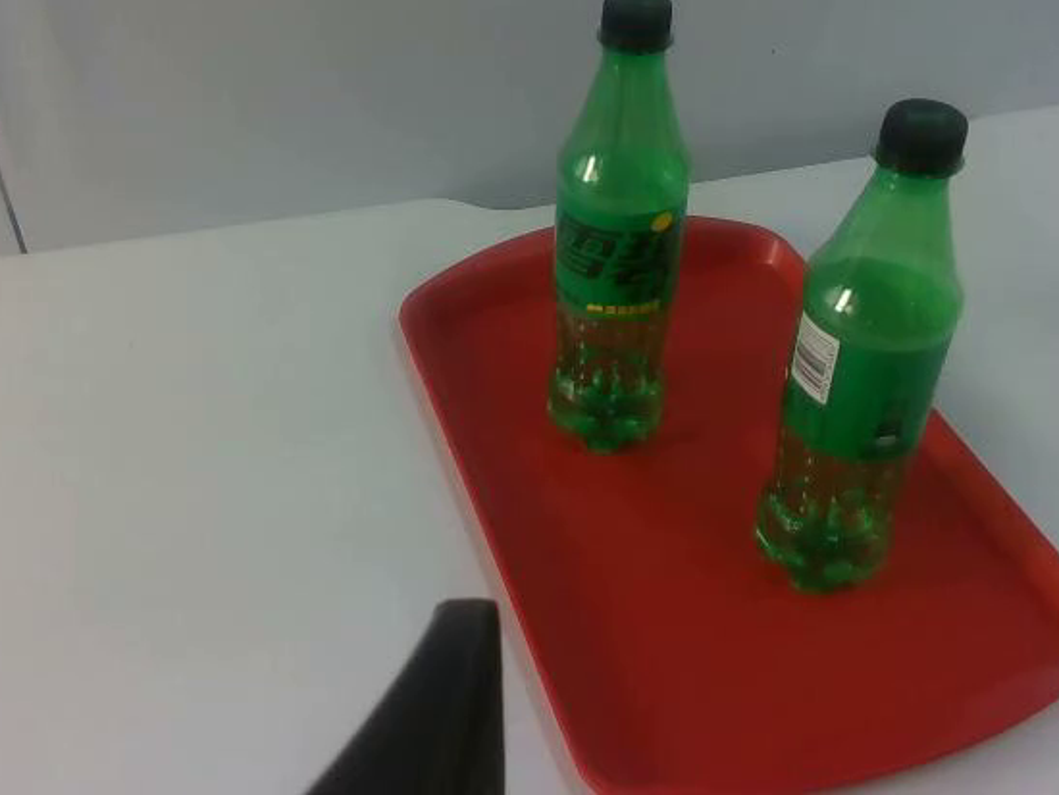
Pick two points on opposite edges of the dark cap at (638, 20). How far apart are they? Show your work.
True size ~ 2.8 cm
Endpoints: (601, 20), (671, 20)
Size in pixels = 671 - 601 = 70 px
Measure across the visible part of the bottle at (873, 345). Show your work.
True size ~ 5.5 cm
Endpoints: (800, 323), (940, 366)
Size in pixels = sqrt((940 - 800)**2 + (366 - 323)**2) = 146 px
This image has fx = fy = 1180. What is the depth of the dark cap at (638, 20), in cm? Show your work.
Depth = focal length * true size / size in pixels = 1180 * 2.8 / 70 = 47.2 cm
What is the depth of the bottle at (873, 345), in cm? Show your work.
Depth = focal length * true size / size in pixels = 1180 * 5.5 / 146 = 44.5 cm
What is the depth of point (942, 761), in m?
0.492
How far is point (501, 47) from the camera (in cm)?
74.8
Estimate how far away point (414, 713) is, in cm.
9.1
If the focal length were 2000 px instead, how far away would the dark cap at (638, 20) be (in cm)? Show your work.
Depth = focal length * true size / size in pixels = 2000 * 2.8 / 70 = 80.0 cm
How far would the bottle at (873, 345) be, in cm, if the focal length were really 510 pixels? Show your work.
Depth = focal length * true size / size in pixels = 510 * 5.5 / 146 = 19.2 cm
